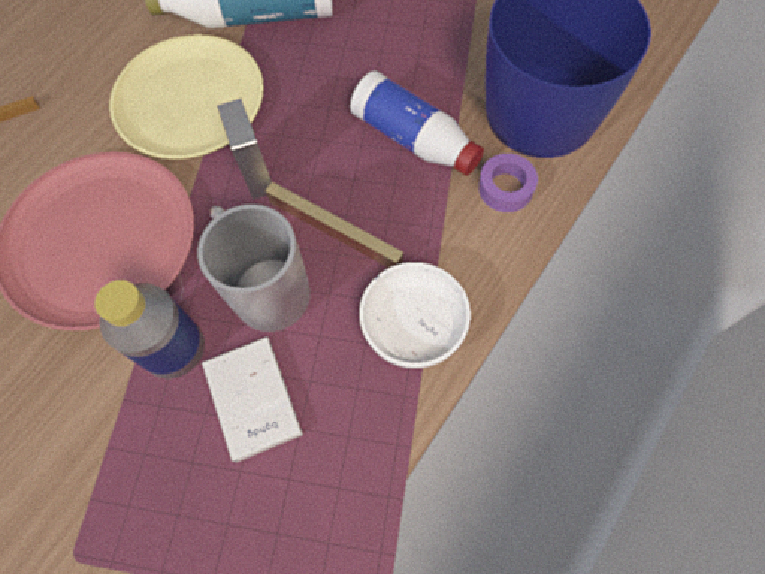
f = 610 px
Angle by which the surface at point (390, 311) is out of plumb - 90°
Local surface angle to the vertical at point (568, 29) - 6°
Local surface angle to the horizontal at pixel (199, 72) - 0°
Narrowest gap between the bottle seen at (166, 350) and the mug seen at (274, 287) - 3.1 cm
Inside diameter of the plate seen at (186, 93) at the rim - 14.8 cm
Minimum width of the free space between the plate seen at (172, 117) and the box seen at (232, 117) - 1.3 cm
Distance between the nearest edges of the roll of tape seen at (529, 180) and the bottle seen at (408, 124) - 0.7 cm
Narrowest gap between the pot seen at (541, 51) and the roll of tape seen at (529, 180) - 1.3 cm
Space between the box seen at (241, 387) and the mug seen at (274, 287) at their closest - 0.8 cm
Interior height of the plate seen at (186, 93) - 1.1 cm
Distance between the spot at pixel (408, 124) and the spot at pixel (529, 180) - 12.1 cm
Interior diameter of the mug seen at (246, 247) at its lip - 6.5 cm
